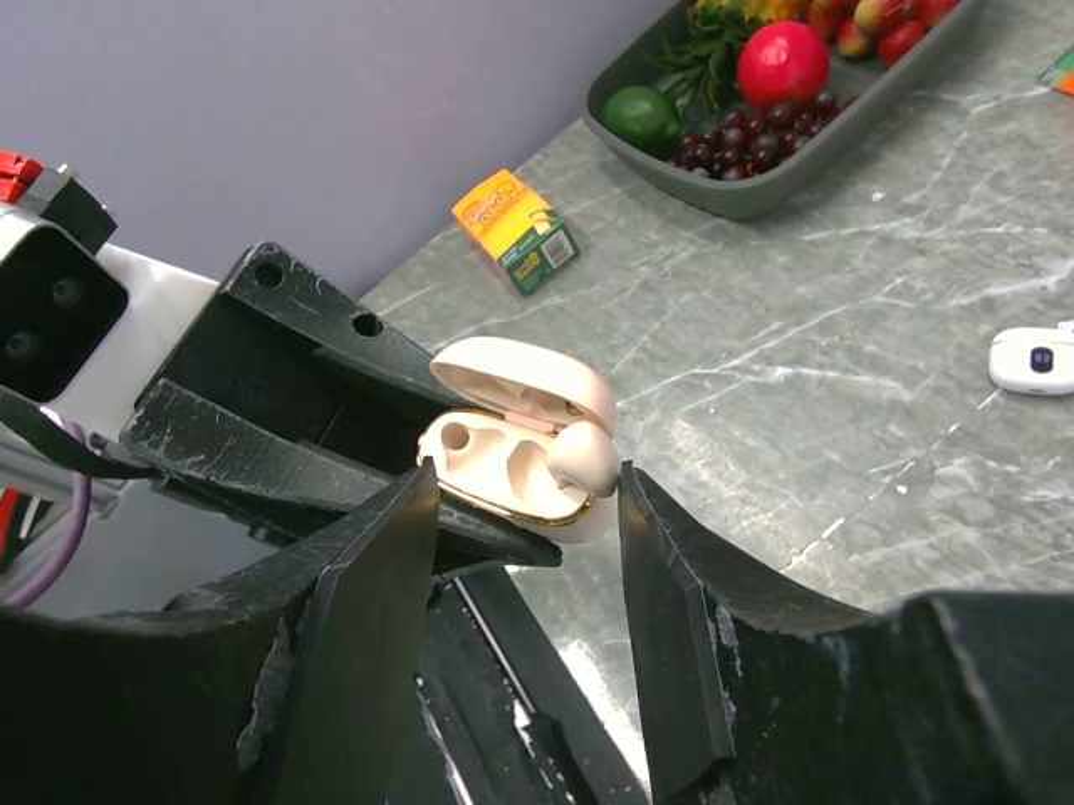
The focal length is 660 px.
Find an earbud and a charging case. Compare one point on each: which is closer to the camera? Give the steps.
Earbud: pixel (583, 457), depth ≈ 14.9 cm
Charging case: pixel (527, 389), depth ≈ 17.1 cm
Compare the depths: 14.9 < 17.1
Closer: earbud
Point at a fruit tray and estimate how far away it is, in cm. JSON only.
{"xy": [875, 88], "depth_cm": 51.7}
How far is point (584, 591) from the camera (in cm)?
48.7
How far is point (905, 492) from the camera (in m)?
0.436
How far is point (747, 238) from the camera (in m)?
0.577
